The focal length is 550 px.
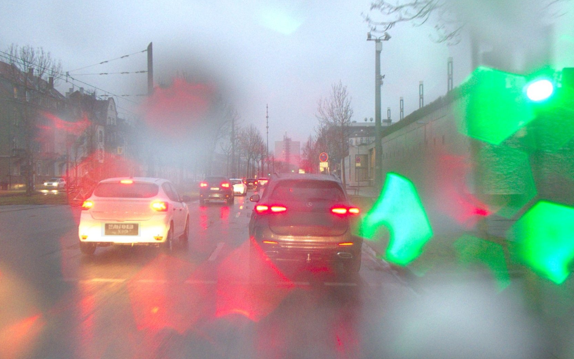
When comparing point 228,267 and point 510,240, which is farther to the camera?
point 510,240

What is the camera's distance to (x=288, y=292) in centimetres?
805

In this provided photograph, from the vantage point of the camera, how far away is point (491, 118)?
29.1m

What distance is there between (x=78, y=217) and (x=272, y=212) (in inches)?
162

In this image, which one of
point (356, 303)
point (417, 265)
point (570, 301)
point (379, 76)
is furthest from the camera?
point (379, 76)

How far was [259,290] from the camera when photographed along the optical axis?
8034 mm

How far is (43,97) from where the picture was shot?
41805mm

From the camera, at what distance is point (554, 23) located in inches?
215

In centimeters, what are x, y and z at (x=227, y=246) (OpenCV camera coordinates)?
(-87, 94, 823)

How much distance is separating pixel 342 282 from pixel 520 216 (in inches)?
467

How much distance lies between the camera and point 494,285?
784cm

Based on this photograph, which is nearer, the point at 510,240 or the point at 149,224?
the point at 149,224

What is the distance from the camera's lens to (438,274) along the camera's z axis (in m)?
8.27

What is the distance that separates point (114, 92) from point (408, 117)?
1080 inches

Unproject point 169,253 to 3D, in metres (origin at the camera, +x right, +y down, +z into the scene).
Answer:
(-2.18, 1.31, 10.41)

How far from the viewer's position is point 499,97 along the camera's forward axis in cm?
2914

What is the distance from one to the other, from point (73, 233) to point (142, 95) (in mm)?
21837

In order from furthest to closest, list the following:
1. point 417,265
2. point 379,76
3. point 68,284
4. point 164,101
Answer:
point 164,101
point 379,76
point 68,284
point 417,265

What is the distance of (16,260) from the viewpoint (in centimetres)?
1064

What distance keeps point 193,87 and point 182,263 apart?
3279cm

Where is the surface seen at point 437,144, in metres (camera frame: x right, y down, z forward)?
(10.49, -2.35, 38.14)

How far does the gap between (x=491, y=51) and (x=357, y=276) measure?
11.9ft

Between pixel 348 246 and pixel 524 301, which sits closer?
pixel 524 301
